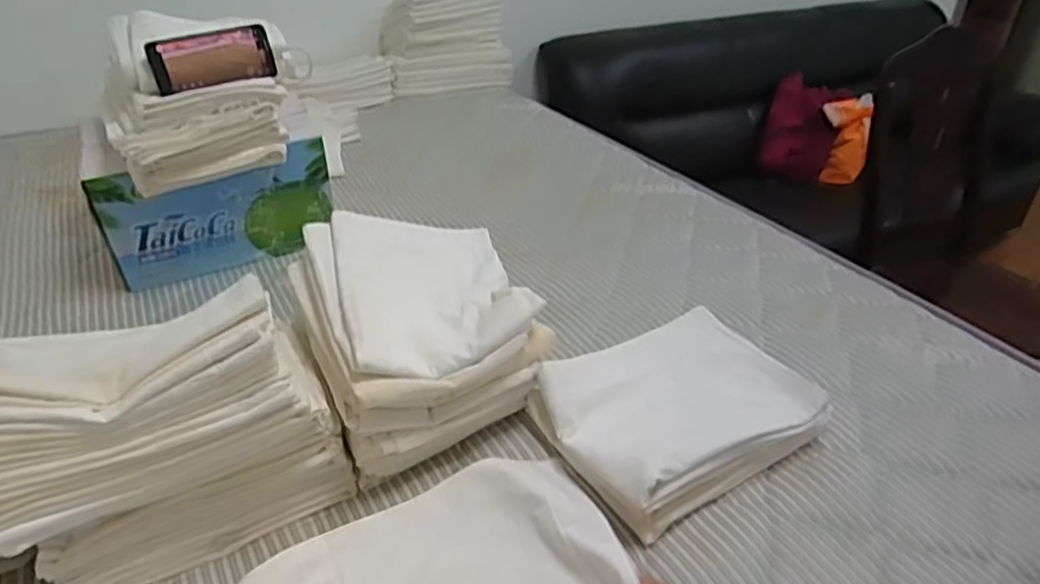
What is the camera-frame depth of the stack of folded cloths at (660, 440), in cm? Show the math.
Edge pixels: (527, 407), (828, 411)
Real size across the line of sight ≈ 33.0 cm
Apparent size = √((828 − 527)² + (411 − 407)²) = 301 px
Focal length ≈ 670 px
Distance from the camera = focal length × real size ÷ apparent size = 670 × 33.0 ÷ 301 = 73.5 cm
